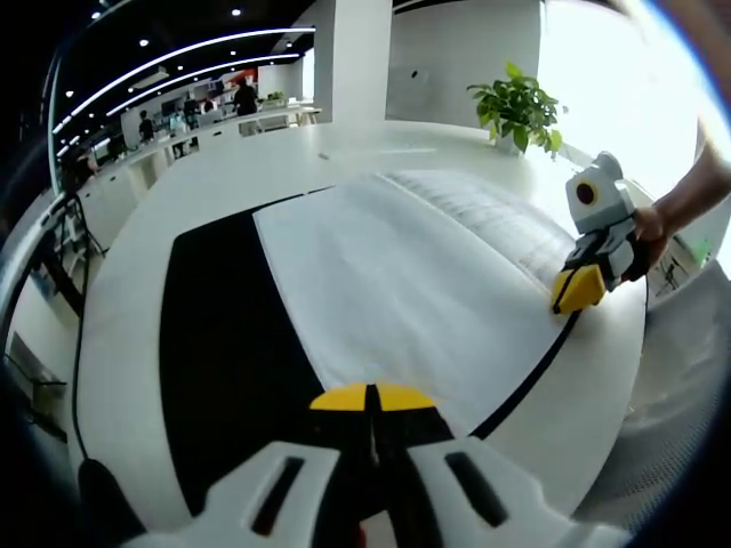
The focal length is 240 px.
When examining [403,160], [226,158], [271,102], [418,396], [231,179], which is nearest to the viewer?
[418,396]

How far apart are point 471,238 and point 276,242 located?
7.35 inches

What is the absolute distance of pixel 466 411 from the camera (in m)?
0.107

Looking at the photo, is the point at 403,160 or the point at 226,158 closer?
the point at 403,160

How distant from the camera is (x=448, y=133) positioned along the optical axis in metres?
0.844

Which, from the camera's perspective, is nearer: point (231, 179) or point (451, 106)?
point (231, 179)

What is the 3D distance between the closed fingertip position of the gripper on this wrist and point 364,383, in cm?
0.9

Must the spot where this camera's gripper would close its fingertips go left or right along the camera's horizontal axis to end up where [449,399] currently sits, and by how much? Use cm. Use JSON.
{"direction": "right", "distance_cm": 4.0}

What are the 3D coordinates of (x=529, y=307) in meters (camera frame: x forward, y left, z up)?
(0.157, -0.125, -0.026)

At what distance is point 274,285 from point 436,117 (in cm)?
321.8

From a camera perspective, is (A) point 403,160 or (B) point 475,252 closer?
(B) point 475,252

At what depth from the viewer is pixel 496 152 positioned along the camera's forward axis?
0.653m

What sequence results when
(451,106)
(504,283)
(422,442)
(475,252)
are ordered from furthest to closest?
1. (451,106)
2. (475,252)
3. (504,283)
4. (422,442)

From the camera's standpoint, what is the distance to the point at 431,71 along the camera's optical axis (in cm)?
216.1

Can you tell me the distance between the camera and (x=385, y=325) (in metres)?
0.150

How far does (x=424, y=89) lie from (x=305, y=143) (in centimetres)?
289.4

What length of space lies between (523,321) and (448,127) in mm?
1227

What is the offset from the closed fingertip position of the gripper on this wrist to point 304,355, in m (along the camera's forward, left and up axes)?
(0.019, 0.042, 0.010)

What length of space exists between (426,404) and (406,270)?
119mm

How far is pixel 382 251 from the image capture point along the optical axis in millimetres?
205

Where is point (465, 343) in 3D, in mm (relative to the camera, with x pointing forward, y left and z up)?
(140, -61, -44)

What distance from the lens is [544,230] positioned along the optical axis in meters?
0.248

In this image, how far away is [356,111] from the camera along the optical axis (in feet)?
7.800

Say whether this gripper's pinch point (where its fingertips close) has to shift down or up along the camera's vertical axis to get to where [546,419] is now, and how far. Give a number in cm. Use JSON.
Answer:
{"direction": "down", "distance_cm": 3.2}

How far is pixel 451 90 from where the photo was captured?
84.17 inches

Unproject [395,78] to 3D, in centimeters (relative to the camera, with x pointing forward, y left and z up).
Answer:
(258.3, -37.9, 280.2)

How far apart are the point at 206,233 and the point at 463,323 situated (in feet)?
0.915
